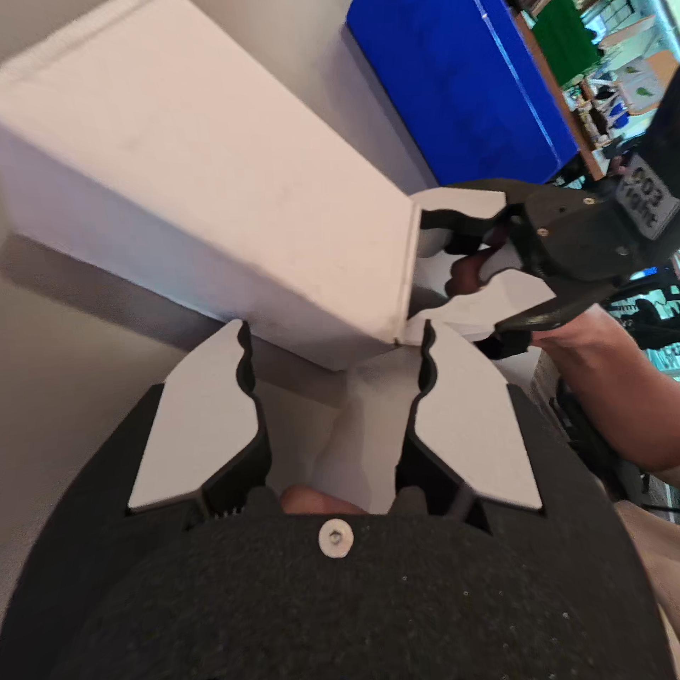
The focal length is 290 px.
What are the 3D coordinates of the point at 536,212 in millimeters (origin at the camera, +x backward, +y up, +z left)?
(-177, 79, -122)

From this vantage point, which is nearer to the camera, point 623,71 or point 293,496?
point 293,496

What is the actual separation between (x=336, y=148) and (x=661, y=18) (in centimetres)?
612.4

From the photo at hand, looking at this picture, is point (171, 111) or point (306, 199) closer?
point (171, 111)

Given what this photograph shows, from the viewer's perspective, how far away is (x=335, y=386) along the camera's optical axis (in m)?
0.17

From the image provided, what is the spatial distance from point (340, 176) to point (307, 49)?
0.717ft

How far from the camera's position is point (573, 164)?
137.0 cm

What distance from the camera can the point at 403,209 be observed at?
6.71 inches

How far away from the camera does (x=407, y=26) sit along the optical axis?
283mm

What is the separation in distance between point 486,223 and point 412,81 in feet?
0.77

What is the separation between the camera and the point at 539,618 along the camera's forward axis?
4.1 cm

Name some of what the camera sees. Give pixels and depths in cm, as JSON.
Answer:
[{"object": "bright metal screw", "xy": [335, 538], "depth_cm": 5.1}, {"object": "blue bin", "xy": [460, 92], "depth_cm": 28.2}]

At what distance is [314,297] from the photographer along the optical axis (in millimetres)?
116

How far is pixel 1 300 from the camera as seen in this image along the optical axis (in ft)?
0.33

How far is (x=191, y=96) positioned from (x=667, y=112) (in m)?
0.20

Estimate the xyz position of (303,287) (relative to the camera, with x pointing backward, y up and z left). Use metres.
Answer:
(-0.114, 0.021, 0.015)

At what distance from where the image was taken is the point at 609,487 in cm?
37.0

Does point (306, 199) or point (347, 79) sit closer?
point (306, 199)
